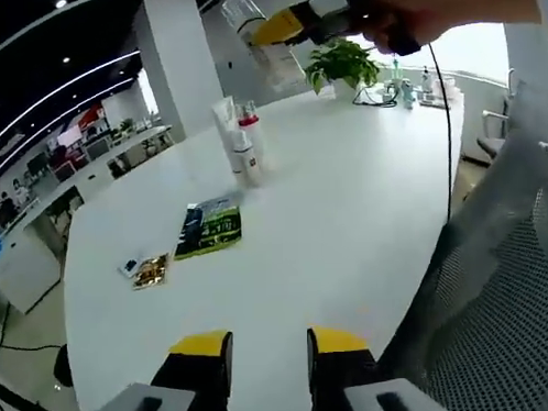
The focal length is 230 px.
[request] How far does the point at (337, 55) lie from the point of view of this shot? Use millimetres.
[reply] Approximately 914 millimetres.
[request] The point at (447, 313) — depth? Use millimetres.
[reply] Approximately 164 millimetres.
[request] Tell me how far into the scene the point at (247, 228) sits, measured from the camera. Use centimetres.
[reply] Approximately 35.8 centimetres.
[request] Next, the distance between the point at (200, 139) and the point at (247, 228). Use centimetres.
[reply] Approximately 79.0 centimetres.
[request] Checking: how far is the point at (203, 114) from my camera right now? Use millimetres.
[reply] Approximately 2697 millimetres.
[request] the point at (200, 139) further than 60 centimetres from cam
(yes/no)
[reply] Yes.
